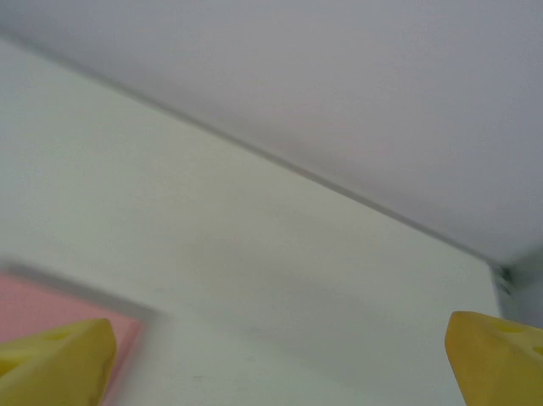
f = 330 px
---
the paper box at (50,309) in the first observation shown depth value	30.0 cm.
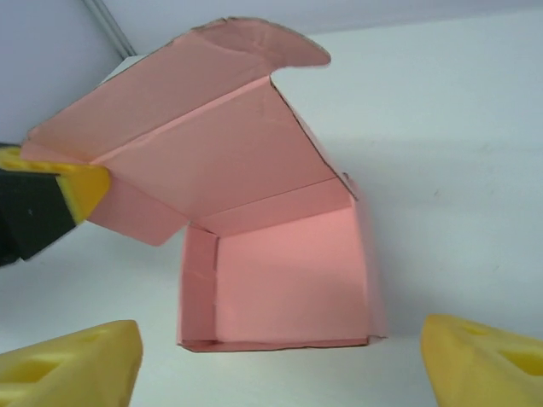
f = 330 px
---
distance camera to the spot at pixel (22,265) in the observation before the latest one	31.4 cm.
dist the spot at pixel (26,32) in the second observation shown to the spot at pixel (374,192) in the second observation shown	71.6 cm.
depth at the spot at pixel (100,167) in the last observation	21.3 cm.
